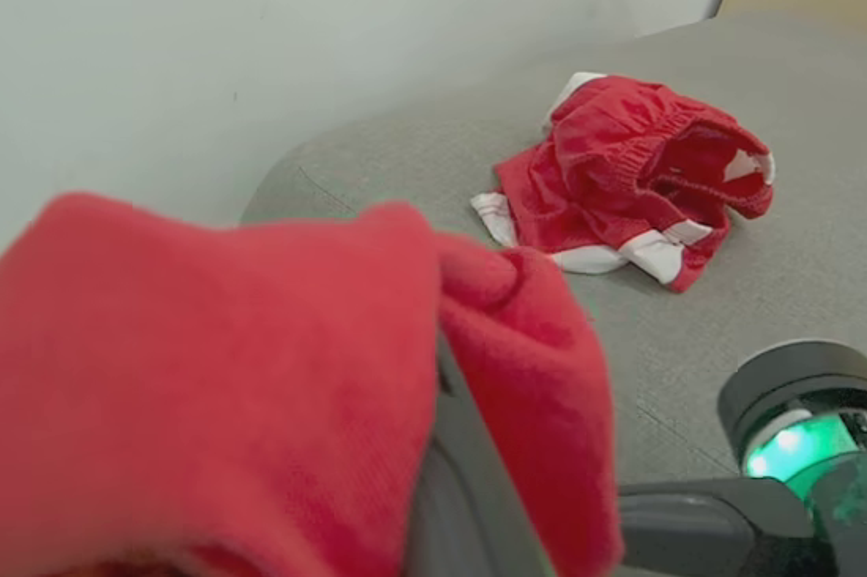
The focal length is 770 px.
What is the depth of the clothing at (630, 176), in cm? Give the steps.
True size ≈ 12.2 cm
Endpoints: (593, 271), (666, 88)
Apparent size = sqrt((666 - 593)^2 + (271 - 88)^2) = 197 px
Depth = focal length * true size / apparent size = 770 * 12.2 / 197 = 47.7 cm
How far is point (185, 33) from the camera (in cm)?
75.2
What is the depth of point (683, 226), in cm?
47.6
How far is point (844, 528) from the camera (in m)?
0.155
